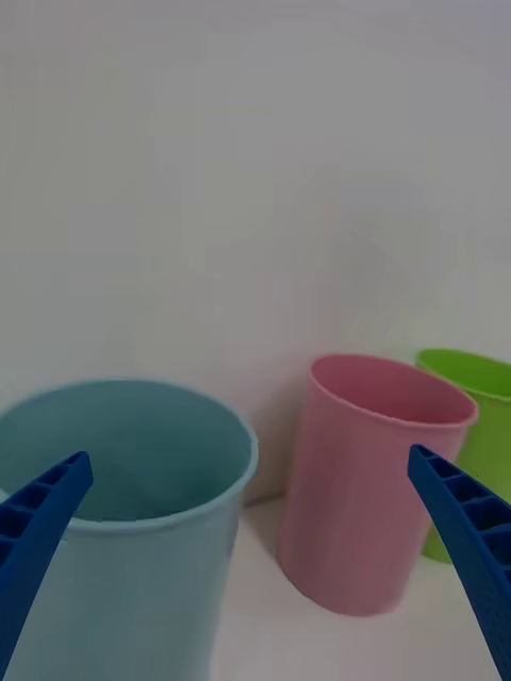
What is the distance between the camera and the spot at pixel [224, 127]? 36.5 cm
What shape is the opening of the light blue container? The opening is round.
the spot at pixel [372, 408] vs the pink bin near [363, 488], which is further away The spot at pixel [372, 408]
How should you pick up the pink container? Put one finger inside the rim and one outside, then squeeze its wall gently and lift.
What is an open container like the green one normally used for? It is normally used for holding small items or rubbish.
